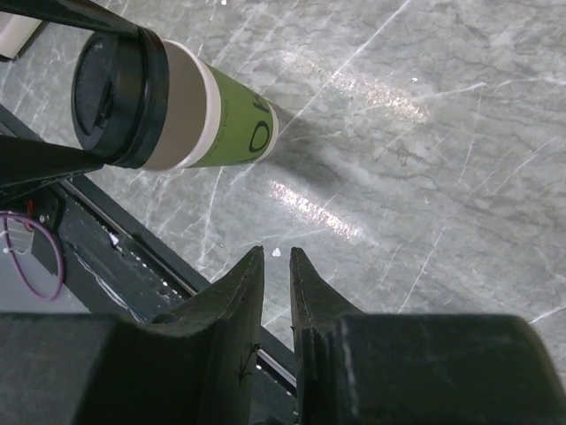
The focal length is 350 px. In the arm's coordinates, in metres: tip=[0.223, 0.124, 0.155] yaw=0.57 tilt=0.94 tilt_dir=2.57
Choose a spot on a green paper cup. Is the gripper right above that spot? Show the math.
Green paper cup: at (221, 123)
Where the gripper would land: (375, 225)
Offset right in the image ~ -0.076 m
Offset up in the image ~ 0.072 m
Image right, in the arm's axes = (cos(yaw), sin(yaw)) = (cos(0.57), sin(0.57)) = (0.842, 0.540)
Image up, in the arm's axes = (-sin(yaw), cos(yaw)) = (-0.540, 0.842)
Move = offset right * image right + offset up * image up = -0.076 * (0.842, 0.540) + 0.072 * (-0.540, 0.842) = (-0.103, 0.020) m
Target = tip + move = (0.223, 0.124) + (-0.103, 0.020) = (0.120, 0.144) m
Length of the move = sqrt((-0.103)**2 + 0.020**2) = 0.105 m
Lined up (within 0.02 m)? 0.105 >= 0.02, so no
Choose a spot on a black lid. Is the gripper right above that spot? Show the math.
Black lid: at (120, 81)
Where the gripper would land: (375, 225)
Offset right in the image ~ -0.091 m
Offset up in the image ~ 0.084 m
Image right, in the arm's axes = (cos(yaw), sin(yaw)) = (cos(0.57), sin(0.57)) = (0.842, 0.540)
Image up, in the arm's axes = (-sin(yaw), cos(yaw)) = (-0.540, 0.842)
Move = offset right * image right + offset up * image up = -0.091 * (0.842, 0.540) + 0.084 * (-0.540, 0.842) = (-0.122, 0.022) m
Target = tip + move = (0.223, 0.124) + (-0.122, 0.022) = (0.101, 0.146) m
Length of the move = sqrt((-0.122)**2 + 0.022**2) = 0.124 m
Lined up (within 0.02 m)? 0.124 >= 0.02, so no
